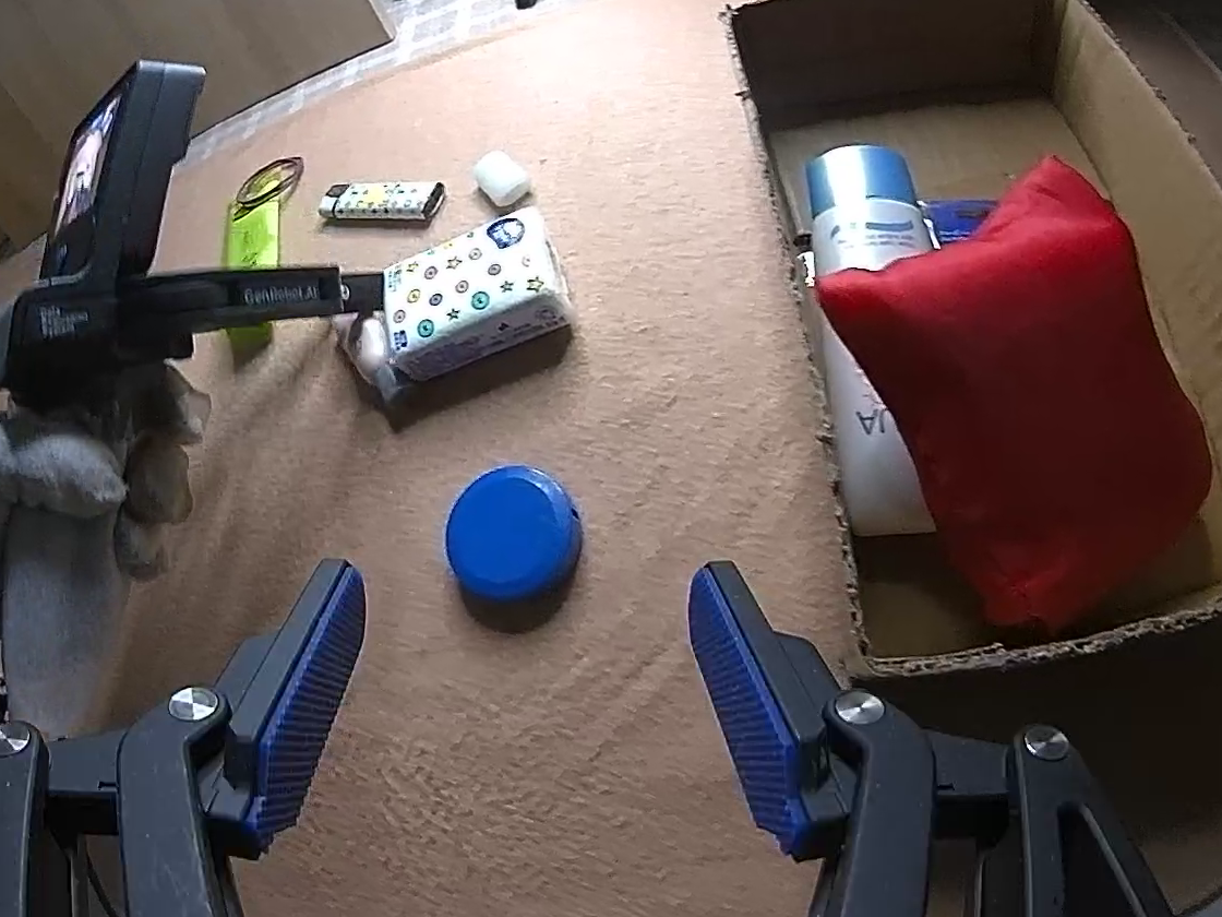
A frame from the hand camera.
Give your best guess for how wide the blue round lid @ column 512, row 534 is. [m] ~0.050 m
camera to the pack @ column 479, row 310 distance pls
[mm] ~265 mm
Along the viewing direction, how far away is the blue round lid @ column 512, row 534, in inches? ~9.2 in
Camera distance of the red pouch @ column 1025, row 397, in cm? ~13.5 cm
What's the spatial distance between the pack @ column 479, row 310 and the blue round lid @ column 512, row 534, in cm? ~8.9 cm
